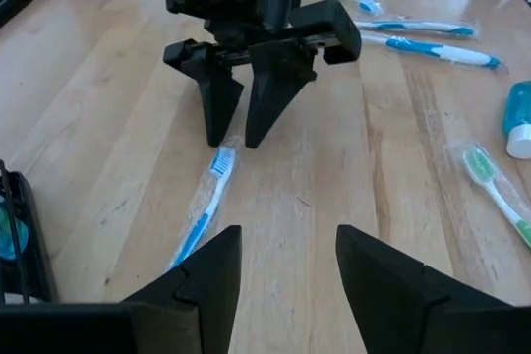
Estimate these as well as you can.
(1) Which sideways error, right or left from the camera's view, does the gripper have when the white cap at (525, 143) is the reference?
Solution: left
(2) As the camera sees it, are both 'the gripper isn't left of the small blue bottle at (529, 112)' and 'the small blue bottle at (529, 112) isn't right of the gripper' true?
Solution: no
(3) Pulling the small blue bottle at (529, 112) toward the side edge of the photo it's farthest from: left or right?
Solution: left
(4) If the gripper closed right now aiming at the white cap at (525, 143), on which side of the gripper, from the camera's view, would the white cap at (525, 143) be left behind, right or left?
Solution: right
